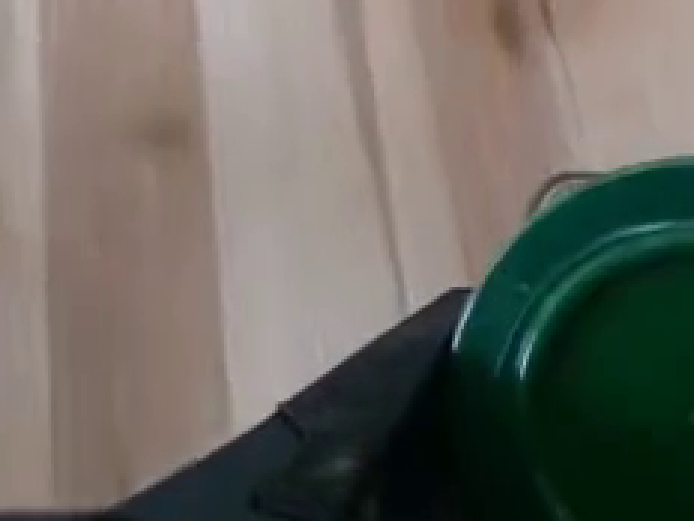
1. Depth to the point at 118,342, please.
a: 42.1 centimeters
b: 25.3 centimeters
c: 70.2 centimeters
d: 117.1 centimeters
b: 25.3 centimeters
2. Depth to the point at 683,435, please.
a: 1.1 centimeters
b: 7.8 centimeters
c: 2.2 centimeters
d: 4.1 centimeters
b: 7.8 centimeters
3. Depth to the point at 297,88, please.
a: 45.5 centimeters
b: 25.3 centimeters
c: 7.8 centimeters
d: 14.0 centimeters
b: 25.3 centimeters
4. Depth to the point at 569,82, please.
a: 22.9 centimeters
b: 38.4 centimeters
a: 22.9 centimeters
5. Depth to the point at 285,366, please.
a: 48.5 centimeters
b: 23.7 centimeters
b: 23.7 centimeters
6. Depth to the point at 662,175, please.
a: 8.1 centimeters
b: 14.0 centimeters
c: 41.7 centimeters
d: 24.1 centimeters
a: 8.1 centimeters
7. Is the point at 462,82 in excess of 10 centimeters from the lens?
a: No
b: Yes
b: Yes
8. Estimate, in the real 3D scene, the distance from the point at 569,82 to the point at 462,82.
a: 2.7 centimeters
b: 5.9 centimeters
a: 2.7 centimeters
